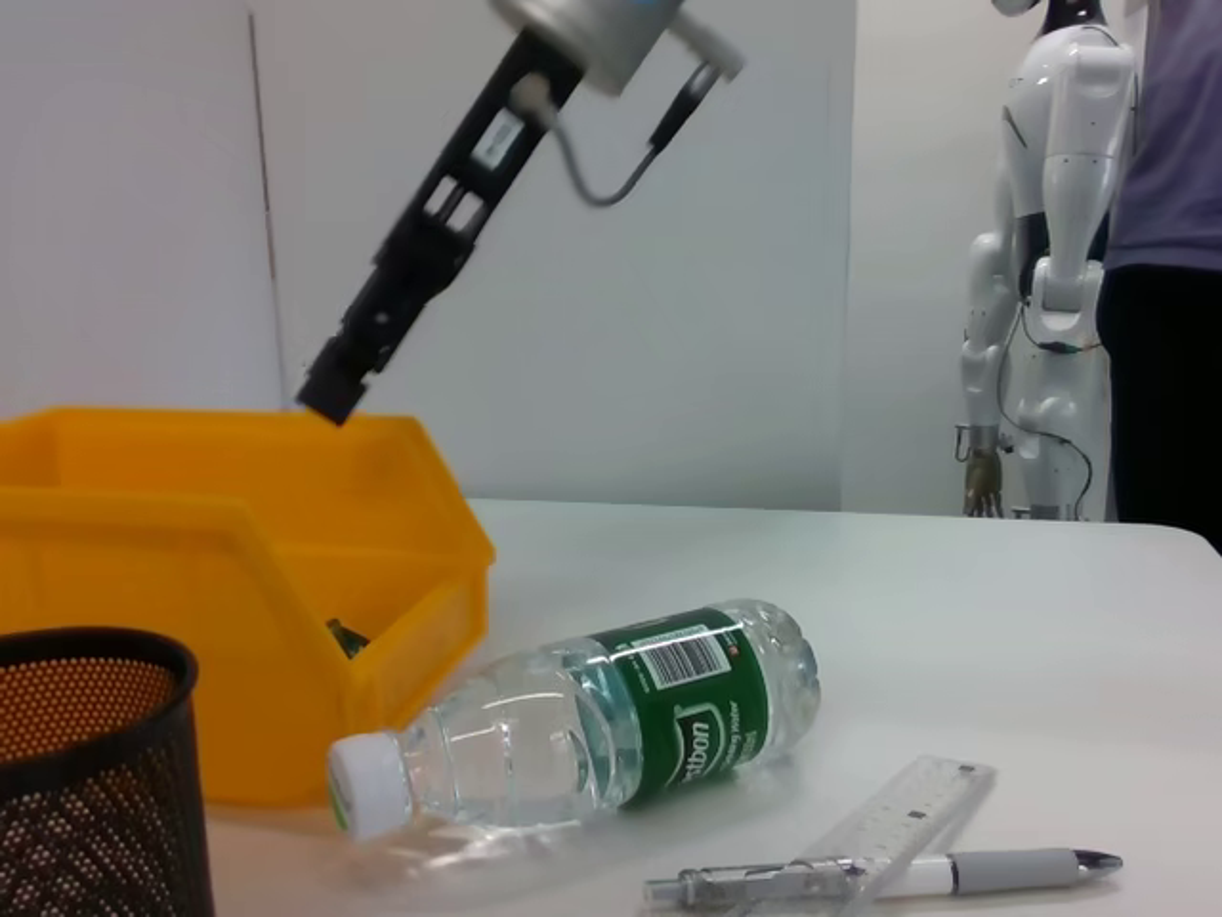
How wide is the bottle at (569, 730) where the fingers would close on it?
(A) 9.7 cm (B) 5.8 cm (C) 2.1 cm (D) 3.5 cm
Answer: (B)
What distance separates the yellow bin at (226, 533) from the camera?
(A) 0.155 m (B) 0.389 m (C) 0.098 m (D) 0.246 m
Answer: (B)
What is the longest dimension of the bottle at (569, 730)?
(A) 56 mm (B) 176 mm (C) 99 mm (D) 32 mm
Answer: (B)
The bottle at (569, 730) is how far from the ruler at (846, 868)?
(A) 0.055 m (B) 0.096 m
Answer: (B)
